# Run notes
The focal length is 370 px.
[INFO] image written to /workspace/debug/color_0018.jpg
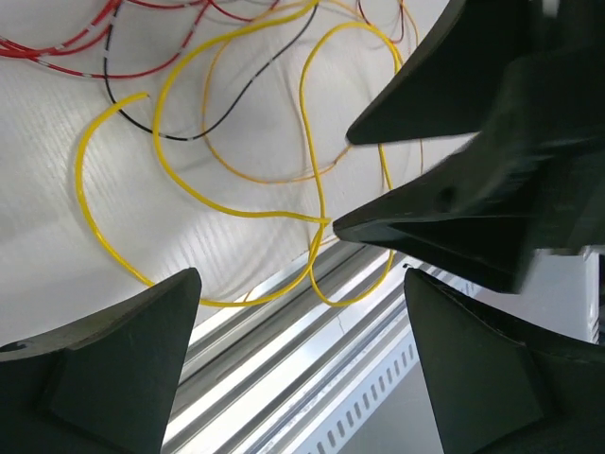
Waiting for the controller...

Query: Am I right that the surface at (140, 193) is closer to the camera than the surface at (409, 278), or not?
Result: no
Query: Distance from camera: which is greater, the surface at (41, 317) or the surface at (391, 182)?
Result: the surface at (391, 182)
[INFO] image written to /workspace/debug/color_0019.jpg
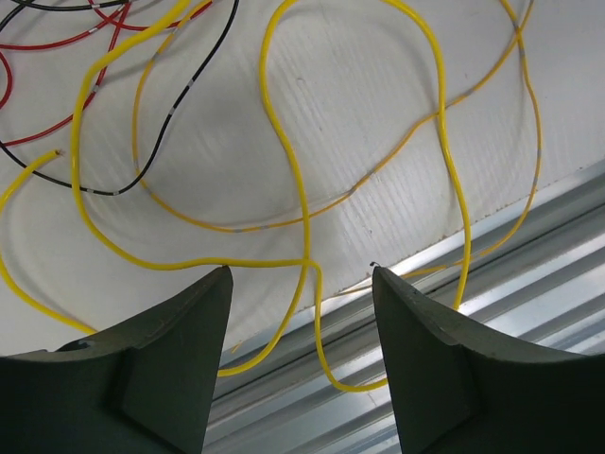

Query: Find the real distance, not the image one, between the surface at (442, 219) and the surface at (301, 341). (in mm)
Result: 101 mm
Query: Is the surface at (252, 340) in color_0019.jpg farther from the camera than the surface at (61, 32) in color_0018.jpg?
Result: yes
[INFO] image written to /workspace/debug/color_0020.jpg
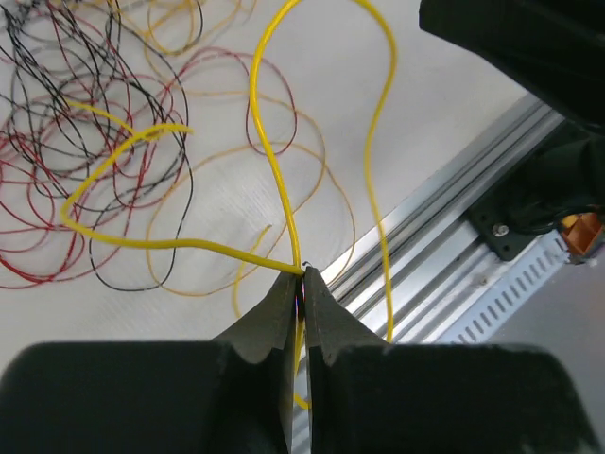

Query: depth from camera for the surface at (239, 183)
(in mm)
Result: 341 mm
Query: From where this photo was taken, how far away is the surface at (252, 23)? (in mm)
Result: 337 mm
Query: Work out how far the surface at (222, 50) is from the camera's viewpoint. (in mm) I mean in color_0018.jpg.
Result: 202 mm
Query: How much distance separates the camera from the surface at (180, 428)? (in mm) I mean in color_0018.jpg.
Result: 215 mm
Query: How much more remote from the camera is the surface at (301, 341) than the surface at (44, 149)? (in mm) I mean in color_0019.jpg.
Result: 44 mm
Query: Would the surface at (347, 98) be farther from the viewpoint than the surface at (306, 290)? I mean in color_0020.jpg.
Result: yes
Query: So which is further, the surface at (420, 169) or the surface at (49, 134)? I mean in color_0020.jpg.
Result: the surface at (420, 169)
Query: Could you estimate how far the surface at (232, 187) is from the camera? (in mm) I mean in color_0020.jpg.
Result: 340 mm
